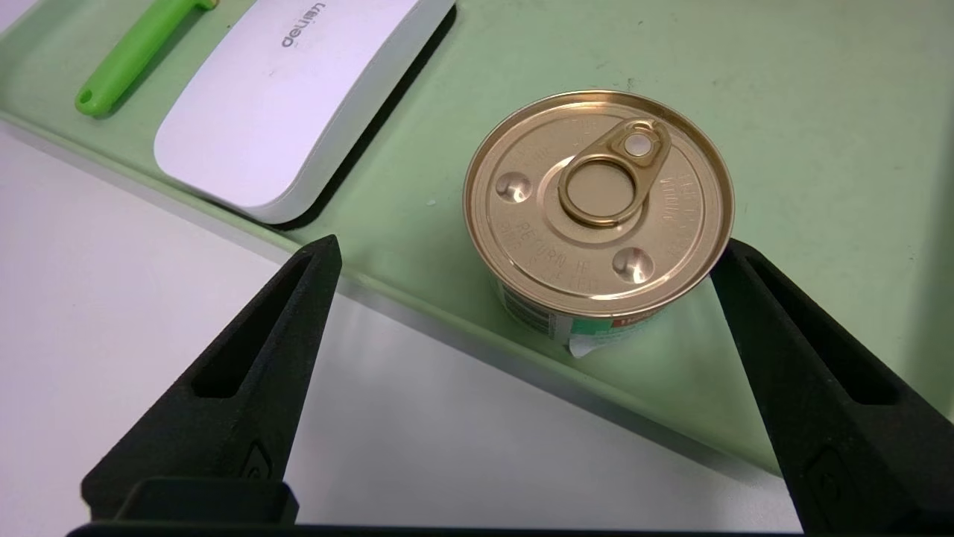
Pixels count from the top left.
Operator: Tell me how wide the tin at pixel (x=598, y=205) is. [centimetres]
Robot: I'd estimate 6.2 cm.
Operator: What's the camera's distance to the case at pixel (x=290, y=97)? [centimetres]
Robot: Close to 15.4 cm.
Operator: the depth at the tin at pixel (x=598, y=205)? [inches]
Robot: I'd estimate 4.4 in.
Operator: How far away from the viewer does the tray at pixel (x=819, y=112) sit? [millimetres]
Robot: It's 165 mm away.
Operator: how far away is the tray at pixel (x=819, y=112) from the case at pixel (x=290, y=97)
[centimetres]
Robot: 17.8 cm or so.
